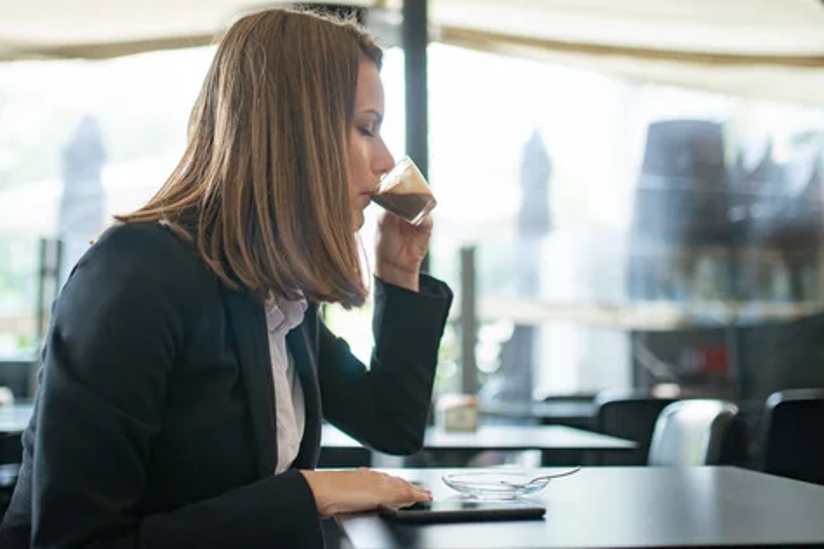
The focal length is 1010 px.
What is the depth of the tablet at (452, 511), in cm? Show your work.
Edge pixels: (379, 513), (545, 507)
Physical span ≈ 16.7 cm
Span in the image = sqrt((545 - 379)^2 + (513 - 507)^2) = 166 px
Distance from the camera = focal length * physical span / span in the image = 1010 * 16.7 / 166 = 101.6 cm
